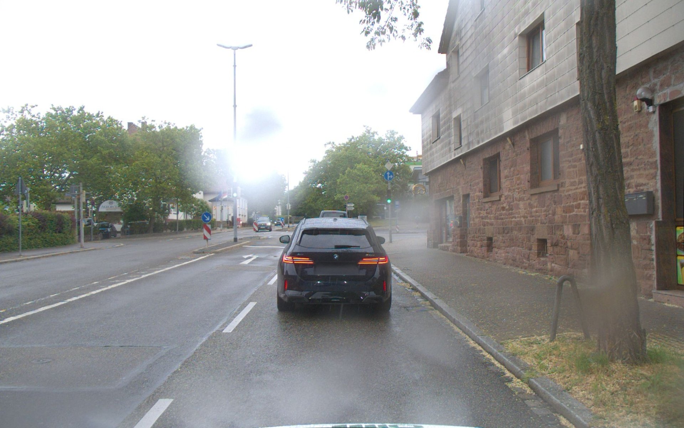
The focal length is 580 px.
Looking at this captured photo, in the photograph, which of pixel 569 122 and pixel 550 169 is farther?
pixel 550 169

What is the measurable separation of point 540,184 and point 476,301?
220 inches

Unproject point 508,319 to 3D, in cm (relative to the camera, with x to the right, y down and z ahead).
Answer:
(228, 147, 818)

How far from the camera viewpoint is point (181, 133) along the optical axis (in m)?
56.3

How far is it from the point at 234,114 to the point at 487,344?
26.3 m

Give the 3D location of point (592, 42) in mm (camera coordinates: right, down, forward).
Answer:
(2289, -1489, 5373)

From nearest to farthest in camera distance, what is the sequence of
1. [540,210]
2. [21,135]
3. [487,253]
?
[540,210], [487,253], [21,135]

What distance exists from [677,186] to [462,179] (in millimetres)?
12038

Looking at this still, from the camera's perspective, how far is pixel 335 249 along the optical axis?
863 cm

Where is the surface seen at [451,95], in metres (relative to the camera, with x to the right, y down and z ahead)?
(3.83, -4.04, 21.23)

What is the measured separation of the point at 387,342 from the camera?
8.55 metres

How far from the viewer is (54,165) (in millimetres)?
56152

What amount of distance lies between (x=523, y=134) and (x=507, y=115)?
2.57ft

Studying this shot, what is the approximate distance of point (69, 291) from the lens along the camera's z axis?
11546mm

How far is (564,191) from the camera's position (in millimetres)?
12638

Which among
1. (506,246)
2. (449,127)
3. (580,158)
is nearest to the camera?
(580,158)

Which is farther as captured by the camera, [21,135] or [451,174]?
[21,135]

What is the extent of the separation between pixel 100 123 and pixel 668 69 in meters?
54.3

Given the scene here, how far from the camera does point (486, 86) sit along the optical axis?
18533mm

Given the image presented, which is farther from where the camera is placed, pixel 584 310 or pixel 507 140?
pixel 507 140

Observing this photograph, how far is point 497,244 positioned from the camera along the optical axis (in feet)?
55.6

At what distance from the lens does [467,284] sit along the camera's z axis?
12.4 metres

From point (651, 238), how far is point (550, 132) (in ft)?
15.9
